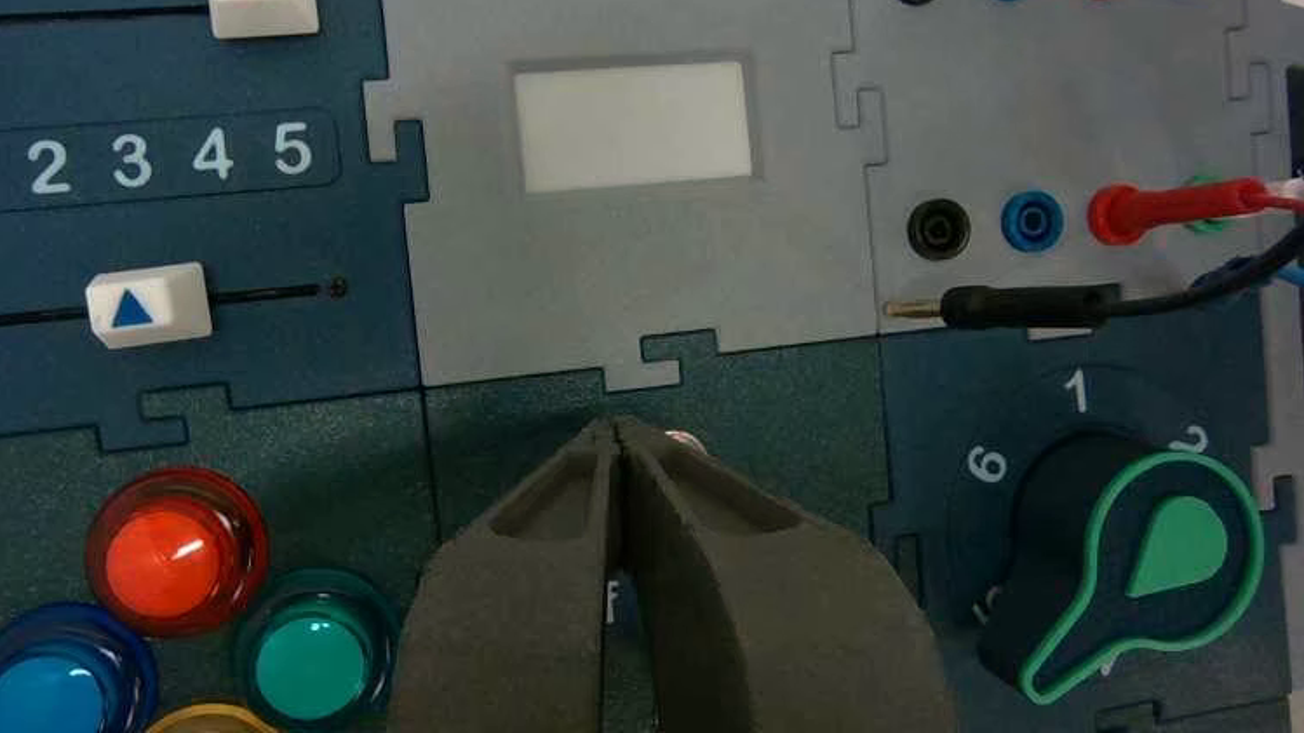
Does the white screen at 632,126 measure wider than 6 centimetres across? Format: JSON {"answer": false}
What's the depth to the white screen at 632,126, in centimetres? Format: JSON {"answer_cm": 15.7}
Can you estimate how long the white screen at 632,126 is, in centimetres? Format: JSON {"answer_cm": 4.8}
